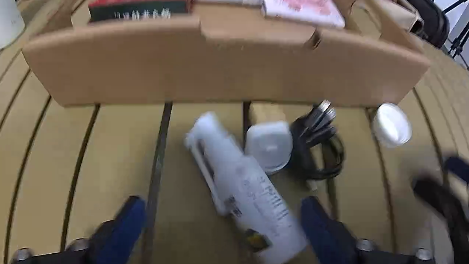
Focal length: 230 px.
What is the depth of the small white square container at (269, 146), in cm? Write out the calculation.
Real size ≈ 3.1 cm
Edges: (266, 121), (271, 174)
Apparent size = √((271 − 266)² + (174 − 121)²) = 53 px
Distance from the camera = focal length × real size ÷ apparent size = 230 × 3.1 ÷ 53 = 13.5 cm
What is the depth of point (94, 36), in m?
0.101
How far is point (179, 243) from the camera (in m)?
0.117
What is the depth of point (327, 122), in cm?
14.4
